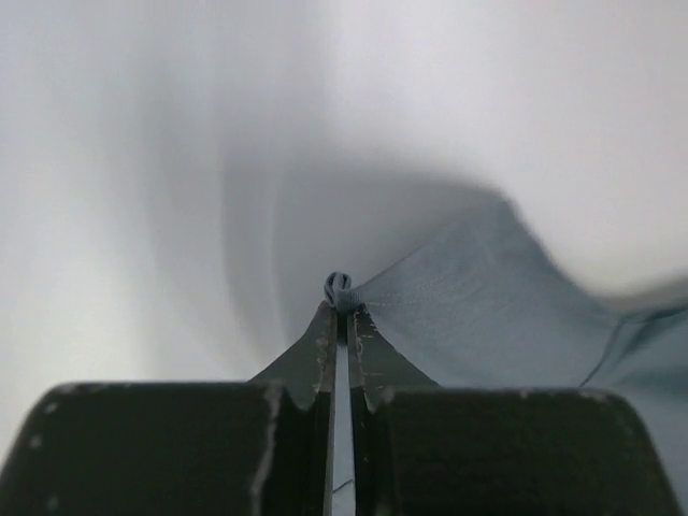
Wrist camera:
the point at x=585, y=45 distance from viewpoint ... 24.4cm
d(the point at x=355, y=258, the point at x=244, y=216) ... 6.8cm
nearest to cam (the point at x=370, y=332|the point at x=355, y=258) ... the point at x=370, y=332
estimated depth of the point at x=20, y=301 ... 23.3cm
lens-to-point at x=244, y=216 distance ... 23.5cm
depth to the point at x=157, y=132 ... 22.2cm
